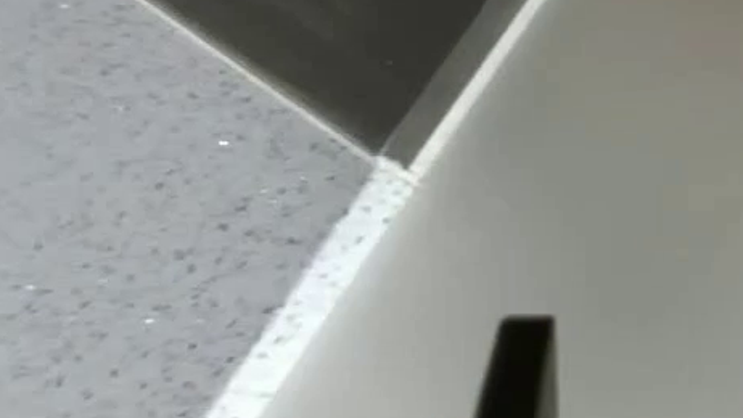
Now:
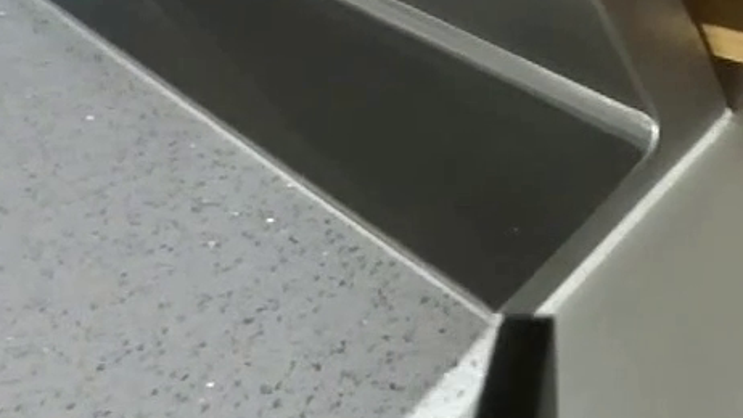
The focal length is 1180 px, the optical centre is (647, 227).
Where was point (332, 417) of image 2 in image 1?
[240, 277]
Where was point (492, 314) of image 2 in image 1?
[375, 156]
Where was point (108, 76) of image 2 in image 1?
out of view
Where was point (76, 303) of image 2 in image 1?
[12, 182]
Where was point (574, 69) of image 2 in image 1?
out of view
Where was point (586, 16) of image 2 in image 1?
out of view
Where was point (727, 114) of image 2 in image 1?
out of view
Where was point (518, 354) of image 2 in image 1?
on the gripper
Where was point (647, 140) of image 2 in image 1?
out of view
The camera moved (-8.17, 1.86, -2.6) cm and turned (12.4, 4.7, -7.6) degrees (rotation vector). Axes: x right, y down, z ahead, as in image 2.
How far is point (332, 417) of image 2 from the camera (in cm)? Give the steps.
In image 1: (240, 277)
Lens distortion: small
Without the rotation = (240, 277) rotated by (-12.4, -4.7, 7.6) degrees = (94, 479)
Shift in x = 94 − 332 = -238 px
Pixels from centre = 94 − 647 = -553 px
Depth = (focal length × move right − pixels from centre × move ahead) / shift = (1180 × (-8.17) − (-553) × (-2.6)) / (-238) = (-9640.6 − 1437.8) / (-238) = -11078.4 / (-238) = 46.5 cm
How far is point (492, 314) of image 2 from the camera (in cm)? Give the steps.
In image 1: (375, 156)
Lens distortion: small
Without the rotation = (375, 156) rotated by (-12.4, -4.7, 7.6) degrees = (263, 370)
Shift in x = 263 − 492 = -229 px
Pixels from centre = 263 − 647 = -384 px
Depth = (focal length × move right − pixels from centre × move ahead) / shift = (1180 × (-8.17) − (-384) × (-2.6)) / (-229) = (-9640.6 − 998.4) / (-229) = -10639 / (-229) = 46.5 cm
